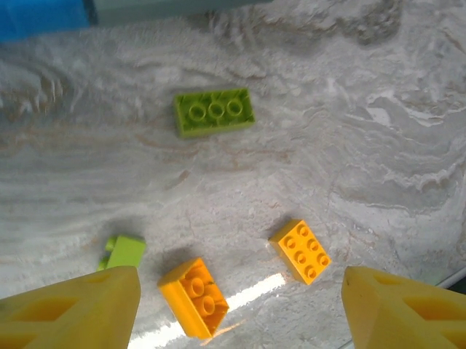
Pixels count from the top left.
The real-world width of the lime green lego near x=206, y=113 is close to 33 mm.
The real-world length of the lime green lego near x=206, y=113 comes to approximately 63 mm.
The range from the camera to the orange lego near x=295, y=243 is 241 mm.
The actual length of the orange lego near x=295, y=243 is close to 50 mm.
